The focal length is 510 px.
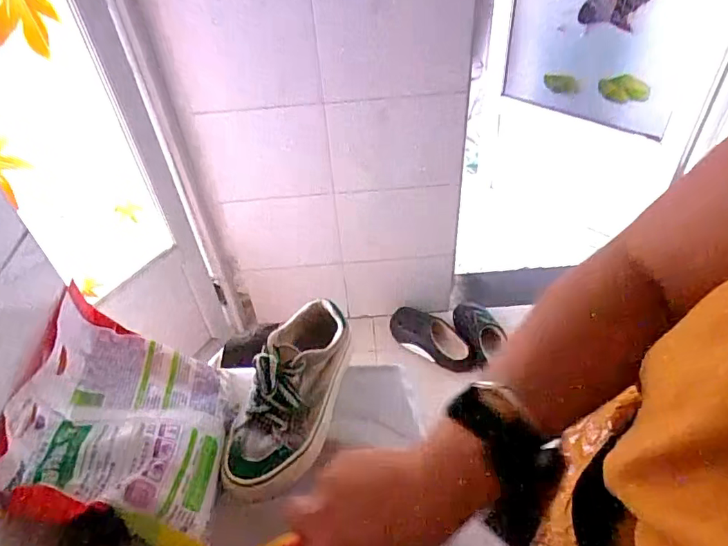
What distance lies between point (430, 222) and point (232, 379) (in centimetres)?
88.4

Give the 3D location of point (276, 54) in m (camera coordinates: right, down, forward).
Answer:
(-0.186, -0.464, 1.071)

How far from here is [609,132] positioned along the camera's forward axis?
5.097 feet

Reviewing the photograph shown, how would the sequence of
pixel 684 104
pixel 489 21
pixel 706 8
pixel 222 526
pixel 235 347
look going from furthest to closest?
pixel 489 21 → pixel 235 347 → pixel 684 104 → pixel 706 8 → pixel 222 526

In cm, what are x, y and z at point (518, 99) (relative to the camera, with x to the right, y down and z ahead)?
(50.5, -56.7, 164.9)

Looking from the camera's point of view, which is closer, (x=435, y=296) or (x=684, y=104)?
(x=684, y=104)

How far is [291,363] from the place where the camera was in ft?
1.82

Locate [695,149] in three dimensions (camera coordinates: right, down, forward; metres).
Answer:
(0.872, -0.324, 1.329)

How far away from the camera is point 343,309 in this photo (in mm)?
1573

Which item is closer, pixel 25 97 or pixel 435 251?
pixel 25 97

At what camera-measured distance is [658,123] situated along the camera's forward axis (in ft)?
4.53

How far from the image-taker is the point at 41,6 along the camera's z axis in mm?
847

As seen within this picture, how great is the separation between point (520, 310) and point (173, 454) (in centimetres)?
126.7

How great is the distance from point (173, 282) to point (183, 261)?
64 millimetres

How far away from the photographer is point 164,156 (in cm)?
116.4

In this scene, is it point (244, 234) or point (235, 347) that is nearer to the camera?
point (244, 234)

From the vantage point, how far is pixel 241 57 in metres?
1.08

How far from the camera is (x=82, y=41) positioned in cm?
92.8

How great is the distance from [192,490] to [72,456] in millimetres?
110

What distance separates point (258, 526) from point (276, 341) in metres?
0.19

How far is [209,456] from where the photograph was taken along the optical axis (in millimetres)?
502

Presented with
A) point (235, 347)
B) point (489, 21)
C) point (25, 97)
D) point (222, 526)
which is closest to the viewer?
point (222, 526)

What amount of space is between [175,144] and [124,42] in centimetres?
23.8
